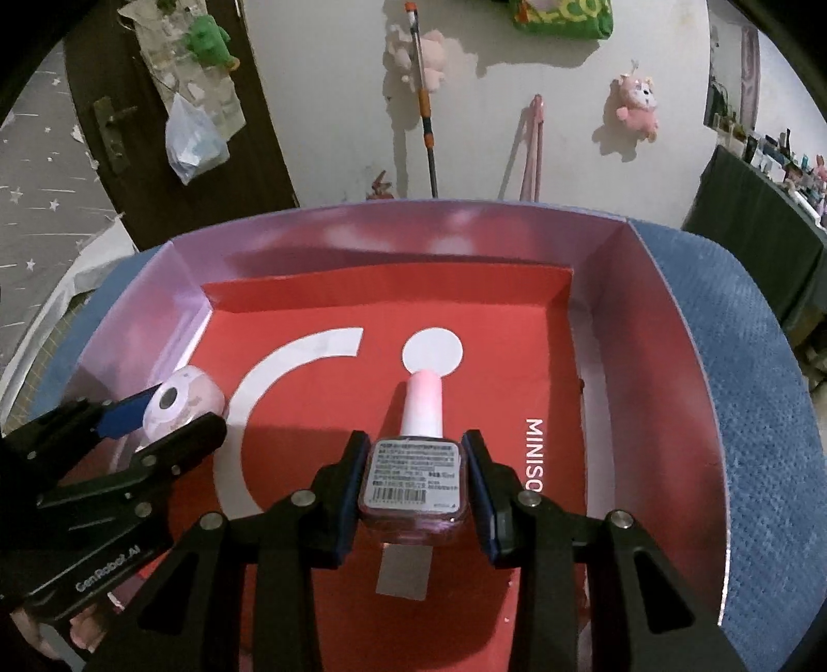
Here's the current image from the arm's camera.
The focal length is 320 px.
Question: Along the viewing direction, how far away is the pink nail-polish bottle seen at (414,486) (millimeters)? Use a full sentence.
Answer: From where the picture was taken, the pink nail-polish bottle seen at (414,486) is about 90 millimeters away.

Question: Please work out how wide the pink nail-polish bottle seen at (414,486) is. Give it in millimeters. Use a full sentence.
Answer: The width across the pink nail-polish bottle seen at (414,486) works out to 31 millimeters.

